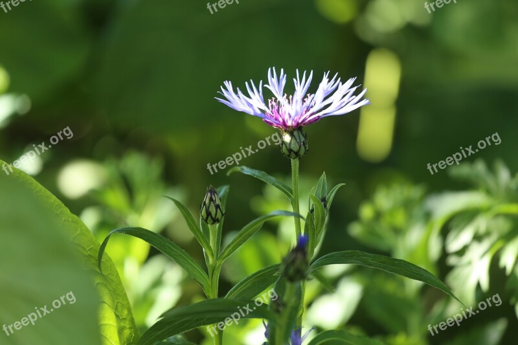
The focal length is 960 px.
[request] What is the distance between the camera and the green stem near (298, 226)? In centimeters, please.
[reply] ~37.7 cm
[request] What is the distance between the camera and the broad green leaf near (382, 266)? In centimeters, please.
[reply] ~37.2 cm
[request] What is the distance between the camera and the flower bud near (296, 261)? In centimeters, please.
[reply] ~32.3 cm
